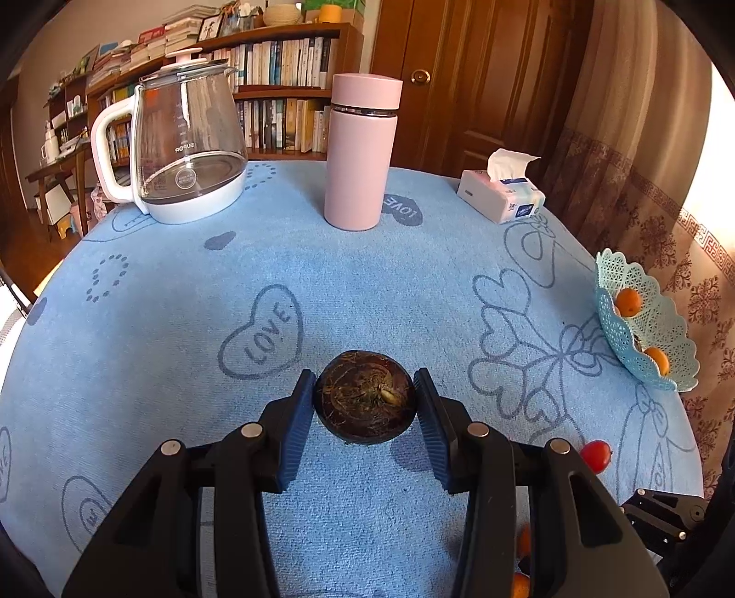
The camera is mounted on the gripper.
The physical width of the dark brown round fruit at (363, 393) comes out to 0.042 m.
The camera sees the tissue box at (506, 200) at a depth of 0.333 m.
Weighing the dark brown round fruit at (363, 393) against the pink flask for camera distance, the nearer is the dark brown round fruit.
